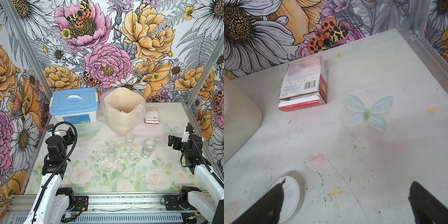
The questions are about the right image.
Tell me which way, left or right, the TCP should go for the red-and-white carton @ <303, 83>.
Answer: left
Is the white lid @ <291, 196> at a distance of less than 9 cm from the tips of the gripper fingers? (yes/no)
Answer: no
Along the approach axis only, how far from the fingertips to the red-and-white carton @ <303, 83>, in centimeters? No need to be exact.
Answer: Around 24 cm to go.
